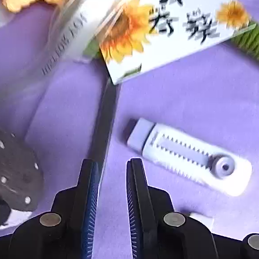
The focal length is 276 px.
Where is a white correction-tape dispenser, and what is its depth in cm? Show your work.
Pixel: (190, 157)
Opposite edges: (181, 176), (197, 138)
Apparent size = √((197 − 181)² + (176 − 138)²) = 41 px
Physical size ≈ 2.5 cm
Depth = focal length × physical size ÷ apparent size = 276 × 2.5 ÷ 41 = 16.8 cm
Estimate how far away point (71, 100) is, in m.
0.209
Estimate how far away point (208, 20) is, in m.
0.183
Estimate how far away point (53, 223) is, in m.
0.077
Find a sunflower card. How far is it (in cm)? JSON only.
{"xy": [174, 19], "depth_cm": 18.9}
